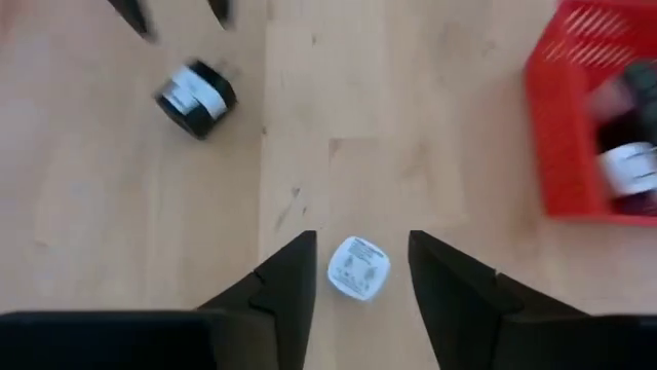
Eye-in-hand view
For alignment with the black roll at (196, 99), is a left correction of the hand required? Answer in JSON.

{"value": true}

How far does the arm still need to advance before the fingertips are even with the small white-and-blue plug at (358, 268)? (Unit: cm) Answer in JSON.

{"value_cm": 5}

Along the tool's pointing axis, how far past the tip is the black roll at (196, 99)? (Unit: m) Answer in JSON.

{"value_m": 0.11}

